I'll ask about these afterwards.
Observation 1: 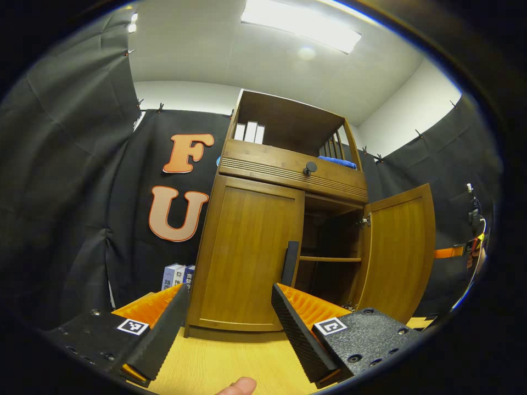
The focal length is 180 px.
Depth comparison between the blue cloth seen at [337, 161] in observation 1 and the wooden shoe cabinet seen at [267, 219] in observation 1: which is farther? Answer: The blue cloth sits farther back.
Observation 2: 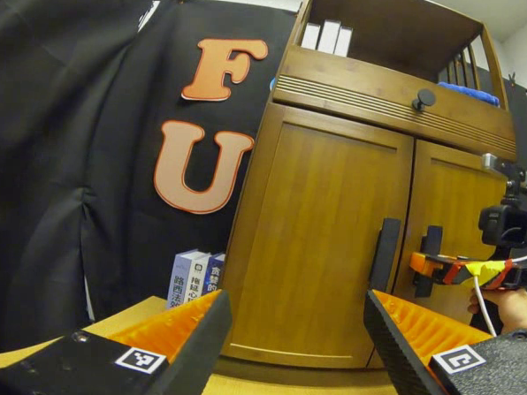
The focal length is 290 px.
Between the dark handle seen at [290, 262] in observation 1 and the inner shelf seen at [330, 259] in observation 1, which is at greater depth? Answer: I'd go with the inner shelf.
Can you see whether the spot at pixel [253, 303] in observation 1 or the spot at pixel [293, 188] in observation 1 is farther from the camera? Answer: Farther: the spot at pixel [293, 188] in observation 1
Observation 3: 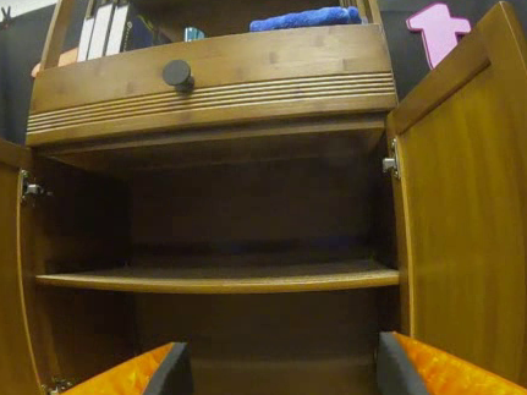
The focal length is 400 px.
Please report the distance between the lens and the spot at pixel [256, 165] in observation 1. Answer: It's 0.532 m away.
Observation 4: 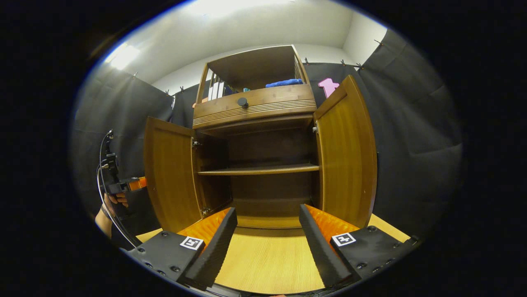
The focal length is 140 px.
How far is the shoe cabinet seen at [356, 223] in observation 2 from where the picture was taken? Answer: Close to 0.438 m.
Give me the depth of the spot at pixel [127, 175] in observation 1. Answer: Looks like 0.776 m.
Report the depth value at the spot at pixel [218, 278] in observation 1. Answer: The camera is 0.396 m from the spot at pixel [218, 278] in observation 1.
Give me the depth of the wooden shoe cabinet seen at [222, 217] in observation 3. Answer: Maybe 0.898 m.
